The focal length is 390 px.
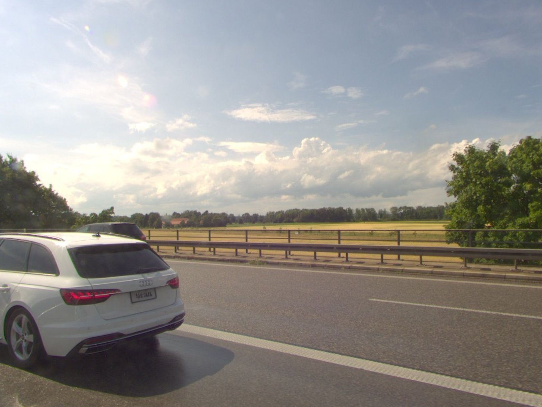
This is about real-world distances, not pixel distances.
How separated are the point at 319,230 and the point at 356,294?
7843mm

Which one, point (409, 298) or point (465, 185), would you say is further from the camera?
point (465, 185)

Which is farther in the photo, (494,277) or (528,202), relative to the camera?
(528,202)

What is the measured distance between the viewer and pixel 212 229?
64.0 feet

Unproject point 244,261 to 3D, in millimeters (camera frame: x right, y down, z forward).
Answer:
(-1112, 2352, 16116)

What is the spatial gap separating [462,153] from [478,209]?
3.21 m

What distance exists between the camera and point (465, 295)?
8471 millimetres

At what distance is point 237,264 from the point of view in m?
14.8

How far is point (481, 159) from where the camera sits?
18842mm

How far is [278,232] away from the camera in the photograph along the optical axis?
1725 centimetres

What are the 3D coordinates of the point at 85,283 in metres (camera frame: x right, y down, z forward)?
(-1.84, 0.76, 3.74)

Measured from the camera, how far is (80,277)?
383 cm

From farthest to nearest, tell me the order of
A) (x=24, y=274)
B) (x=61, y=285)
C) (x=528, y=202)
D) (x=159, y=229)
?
(x=159, y=229), (x=528, y=202), (x=24, y=274), (x=61, y=285)

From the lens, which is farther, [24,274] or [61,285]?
[24,274]

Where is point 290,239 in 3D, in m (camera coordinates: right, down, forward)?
(0.83, 1.54, 17.02)

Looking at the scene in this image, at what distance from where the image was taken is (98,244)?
13.6 ft

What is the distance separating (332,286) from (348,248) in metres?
4.83

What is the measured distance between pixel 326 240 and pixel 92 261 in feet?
41.5

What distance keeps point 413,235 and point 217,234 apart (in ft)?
30.8

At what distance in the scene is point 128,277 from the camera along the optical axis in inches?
155

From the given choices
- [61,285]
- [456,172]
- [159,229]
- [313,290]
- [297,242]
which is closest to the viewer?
[61,285]

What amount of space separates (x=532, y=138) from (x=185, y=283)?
772 inches

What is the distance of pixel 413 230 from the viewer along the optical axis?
1413 cm
